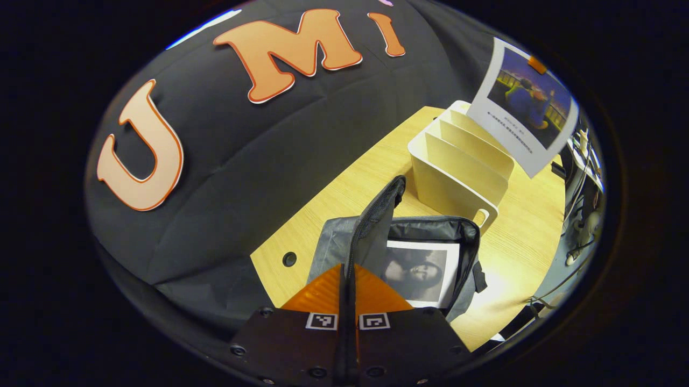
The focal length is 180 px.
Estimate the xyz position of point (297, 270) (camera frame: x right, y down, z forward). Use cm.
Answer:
(-14.0, 25.5, 46.8)

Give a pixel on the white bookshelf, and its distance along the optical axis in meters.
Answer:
(457, 166), 0.365 meters

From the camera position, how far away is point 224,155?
325 millimetres

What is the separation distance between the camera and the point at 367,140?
0.647m

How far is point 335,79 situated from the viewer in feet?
1.272

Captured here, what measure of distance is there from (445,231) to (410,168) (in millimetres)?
301

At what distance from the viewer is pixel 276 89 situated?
0.308m

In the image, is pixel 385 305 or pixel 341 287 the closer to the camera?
pixel 385 305

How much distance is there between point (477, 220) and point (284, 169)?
527 mm

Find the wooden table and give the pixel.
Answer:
(516,252)

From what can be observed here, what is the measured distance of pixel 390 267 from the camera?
13.60 inches

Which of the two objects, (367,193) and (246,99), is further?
(367,193)

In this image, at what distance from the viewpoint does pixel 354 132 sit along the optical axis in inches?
22.76

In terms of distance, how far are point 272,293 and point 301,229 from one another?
271 millimetres

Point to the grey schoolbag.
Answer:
(430, 226)

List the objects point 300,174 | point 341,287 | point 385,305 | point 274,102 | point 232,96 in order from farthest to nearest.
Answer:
point 300,174 → point 274,102 → point 232,96 → point 341,287 → point 385,305

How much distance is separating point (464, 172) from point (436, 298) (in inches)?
13.68

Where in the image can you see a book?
(419, 272)

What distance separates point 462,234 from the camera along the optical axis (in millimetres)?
293

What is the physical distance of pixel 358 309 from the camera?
0.075 m

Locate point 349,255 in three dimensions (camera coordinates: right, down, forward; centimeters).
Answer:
(0.5, 5.3, 13.0)
